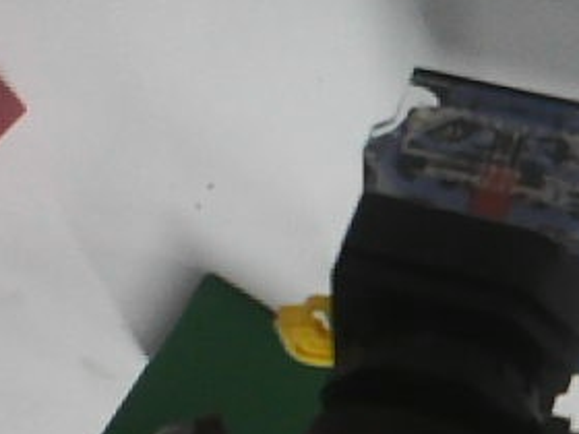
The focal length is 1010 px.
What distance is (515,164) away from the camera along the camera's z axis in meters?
0.12

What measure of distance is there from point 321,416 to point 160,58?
0.350 feet

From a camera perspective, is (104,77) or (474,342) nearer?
(474,342)

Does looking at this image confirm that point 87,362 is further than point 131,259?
Yes

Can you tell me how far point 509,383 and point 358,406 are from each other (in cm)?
1.7

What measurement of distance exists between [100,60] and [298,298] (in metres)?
0.07

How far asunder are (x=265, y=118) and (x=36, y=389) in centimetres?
14.4

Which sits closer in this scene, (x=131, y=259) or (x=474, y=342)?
(x=474, y=342)

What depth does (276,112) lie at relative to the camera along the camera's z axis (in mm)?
197

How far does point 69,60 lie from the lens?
0.692 ft

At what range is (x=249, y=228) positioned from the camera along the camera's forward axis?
0.22m

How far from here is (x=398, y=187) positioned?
12.4 cm

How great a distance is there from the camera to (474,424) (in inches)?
4.33

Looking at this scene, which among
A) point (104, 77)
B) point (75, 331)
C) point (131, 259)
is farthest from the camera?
point (75, 331)

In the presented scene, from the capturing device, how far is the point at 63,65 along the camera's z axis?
21.3cm

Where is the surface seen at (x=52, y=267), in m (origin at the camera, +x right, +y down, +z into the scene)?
(-0.059, 0.013, 0.260)

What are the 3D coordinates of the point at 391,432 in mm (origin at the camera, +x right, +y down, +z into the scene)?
(11, 23, 105)

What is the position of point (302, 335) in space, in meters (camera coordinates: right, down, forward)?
(0.002, 0.018, 0.155)

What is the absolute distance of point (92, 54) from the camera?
0.681 ft

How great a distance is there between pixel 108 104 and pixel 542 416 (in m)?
0.13

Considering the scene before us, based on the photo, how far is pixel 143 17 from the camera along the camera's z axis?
0.642ft

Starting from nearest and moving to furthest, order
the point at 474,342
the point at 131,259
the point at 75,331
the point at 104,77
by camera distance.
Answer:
the point at 474,342
the point at 104,77
the point at 131,259
the point at 75,331

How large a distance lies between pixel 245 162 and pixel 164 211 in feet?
0.10
